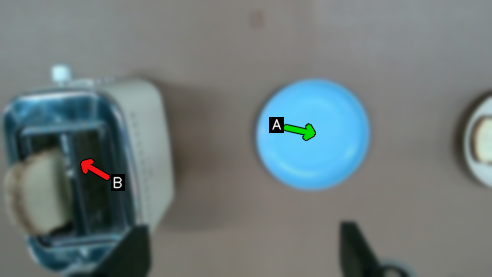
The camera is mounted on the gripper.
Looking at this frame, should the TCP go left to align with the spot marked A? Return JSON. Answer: {"estimate": false}
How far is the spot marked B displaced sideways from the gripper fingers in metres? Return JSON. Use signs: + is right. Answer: {"right_m": -0.230}
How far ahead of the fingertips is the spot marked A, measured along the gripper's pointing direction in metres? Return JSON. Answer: {"estimate_m": 0.418}
